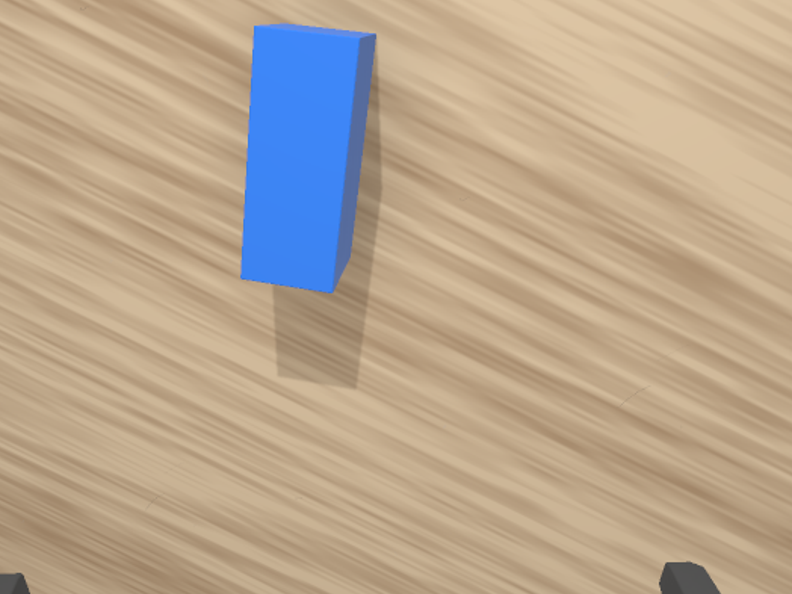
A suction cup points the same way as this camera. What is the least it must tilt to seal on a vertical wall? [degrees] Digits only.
69
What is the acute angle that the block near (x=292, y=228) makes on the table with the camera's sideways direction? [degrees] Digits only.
82
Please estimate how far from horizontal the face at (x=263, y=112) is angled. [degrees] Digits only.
0
